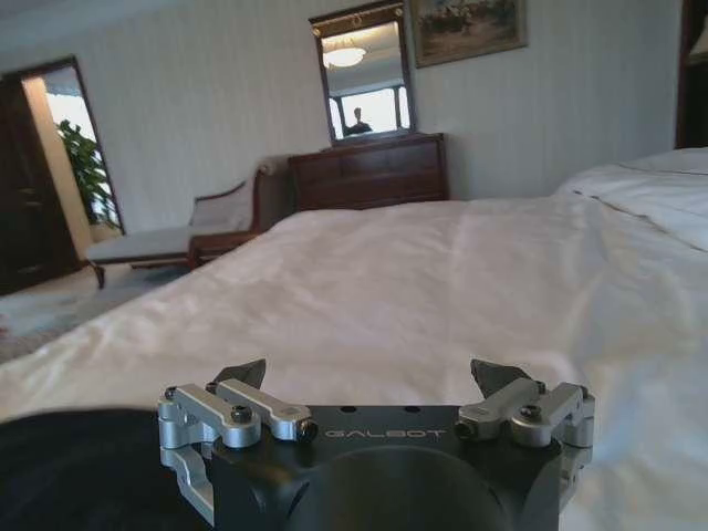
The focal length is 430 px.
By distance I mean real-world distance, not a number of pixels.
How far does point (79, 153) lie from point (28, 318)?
2376mm

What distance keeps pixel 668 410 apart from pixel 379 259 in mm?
616

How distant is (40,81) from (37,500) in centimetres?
530.9

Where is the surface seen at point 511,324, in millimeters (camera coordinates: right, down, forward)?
(207, 69, 547)

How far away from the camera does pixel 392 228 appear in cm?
116.9

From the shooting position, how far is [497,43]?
3085 mm

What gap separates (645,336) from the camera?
461 millimetres

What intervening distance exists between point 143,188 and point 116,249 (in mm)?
874

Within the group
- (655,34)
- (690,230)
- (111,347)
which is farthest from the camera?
(655,34)

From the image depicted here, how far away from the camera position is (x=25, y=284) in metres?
4.177

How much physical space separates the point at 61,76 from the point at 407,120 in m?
3.461

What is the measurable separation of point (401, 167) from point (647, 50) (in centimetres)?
182.1

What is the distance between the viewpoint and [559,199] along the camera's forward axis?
135.1cm

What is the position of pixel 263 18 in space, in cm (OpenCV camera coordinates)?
(-67.3, -201.9, 343.7)

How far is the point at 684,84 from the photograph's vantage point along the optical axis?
282.3cm

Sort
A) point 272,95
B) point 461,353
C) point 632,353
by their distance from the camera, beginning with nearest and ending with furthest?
point 632,353, point 461,353, point 272,95

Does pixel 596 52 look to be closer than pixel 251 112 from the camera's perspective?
Yes

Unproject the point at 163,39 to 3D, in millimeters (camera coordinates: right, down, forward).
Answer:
(-1593, -1992, 3696)

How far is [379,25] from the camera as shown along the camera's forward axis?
10.541 ft

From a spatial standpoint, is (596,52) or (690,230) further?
(596,52)

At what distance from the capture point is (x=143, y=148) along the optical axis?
13.328 ft

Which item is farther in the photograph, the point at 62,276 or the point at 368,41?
the point at 62,276

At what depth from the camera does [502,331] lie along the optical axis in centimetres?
53.5
